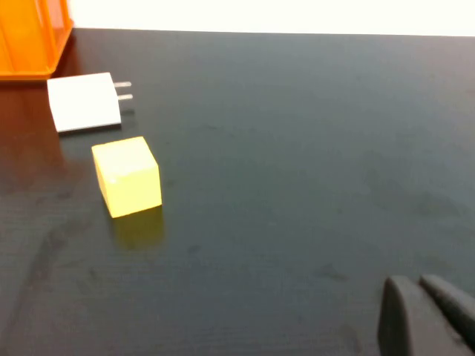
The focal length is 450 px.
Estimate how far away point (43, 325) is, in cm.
24.6
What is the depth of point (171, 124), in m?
0.399
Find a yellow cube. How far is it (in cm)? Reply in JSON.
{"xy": [128, 172], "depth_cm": 29.2}
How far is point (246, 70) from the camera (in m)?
0.488
